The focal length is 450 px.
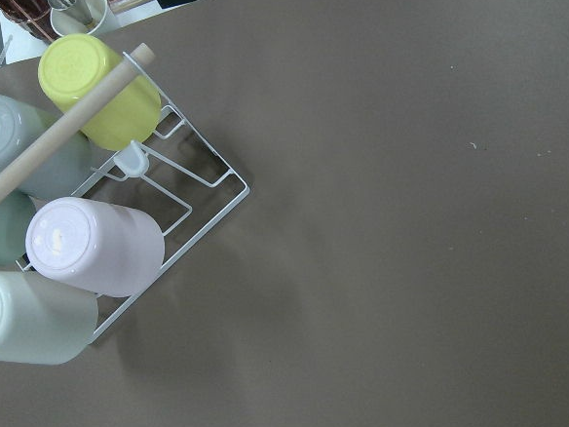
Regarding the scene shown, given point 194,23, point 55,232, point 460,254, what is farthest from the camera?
point 194,23

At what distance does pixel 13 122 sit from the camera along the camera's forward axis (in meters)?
0.331

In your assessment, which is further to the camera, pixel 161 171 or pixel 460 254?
pixel 161 171

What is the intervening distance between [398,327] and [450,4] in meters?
0.339

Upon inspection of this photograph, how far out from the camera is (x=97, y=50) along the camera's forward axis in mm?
334

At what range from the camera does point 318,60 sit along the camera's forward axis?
48.6 cm

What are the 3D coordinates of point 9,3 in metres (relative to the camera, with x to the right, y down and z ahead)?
(-0.349, -0.266, 0.578)

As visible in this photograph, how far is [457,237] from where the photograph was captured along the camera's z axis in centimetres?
42.6

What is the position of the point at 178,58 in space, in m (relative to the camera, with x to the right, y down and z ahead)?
(-0.118, -0.173, 0.510)

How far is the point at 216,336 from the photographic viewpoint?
0.436 m

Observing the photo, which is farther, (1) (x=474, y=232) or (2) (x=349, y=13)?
(2) (x=349, y=13)

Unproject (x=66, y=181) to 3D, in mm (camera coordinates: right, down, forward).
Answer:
(-186, -27, 388)

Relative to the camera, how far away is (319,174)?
458mm

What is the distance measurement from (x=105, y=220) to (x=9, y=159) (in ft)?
0.305

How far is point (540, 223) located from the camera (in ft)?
1.373

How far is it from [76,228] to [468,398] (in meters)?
0.348

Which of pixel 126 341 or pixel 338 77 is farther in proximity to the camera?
pixel 338 77

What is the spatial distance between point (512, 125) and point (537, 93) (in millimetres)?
42

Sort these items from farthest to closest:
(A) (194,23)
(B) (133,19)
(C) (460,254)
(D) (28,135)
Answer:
1. (B) (133,19)
2. (A) (194,23)
3. (C) (460,254)
4. (D) (28,135)

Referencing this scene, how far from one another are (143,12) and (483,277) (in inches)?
21.47

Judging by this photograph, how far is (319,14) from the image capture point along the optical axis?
49.9cm

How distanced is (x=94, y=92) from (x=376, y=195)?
26.6 centimetres

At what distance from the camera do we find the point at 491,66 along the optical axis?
459 mm
